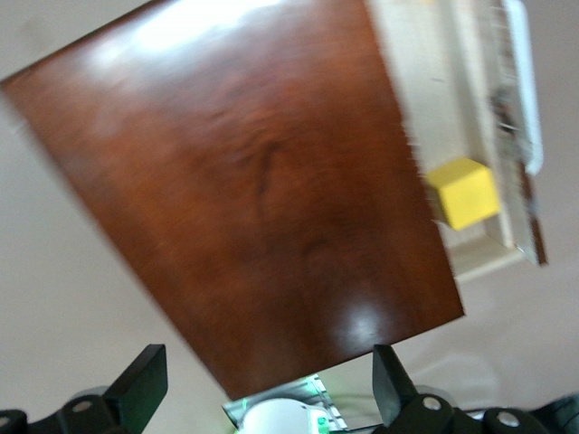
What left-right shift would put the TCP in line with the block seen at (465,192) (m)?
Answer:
Estimate: 0.179m right.
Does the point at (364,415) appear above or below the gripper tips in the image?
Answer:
In the image, the point at (364,415) is below the gripper tips.
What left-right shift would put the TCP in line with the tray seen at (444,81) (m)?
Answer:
Estimate: 0.155m right.
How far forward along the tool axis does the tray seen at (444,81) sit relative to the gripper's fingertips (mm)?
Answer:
About 184mm.
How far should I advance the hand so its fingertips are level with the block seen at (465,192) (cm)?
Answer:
18.3cm more.
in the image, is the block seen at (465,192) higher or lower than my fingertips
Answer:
In the image, the block seen at (465,192) appears higher than the fingertips.
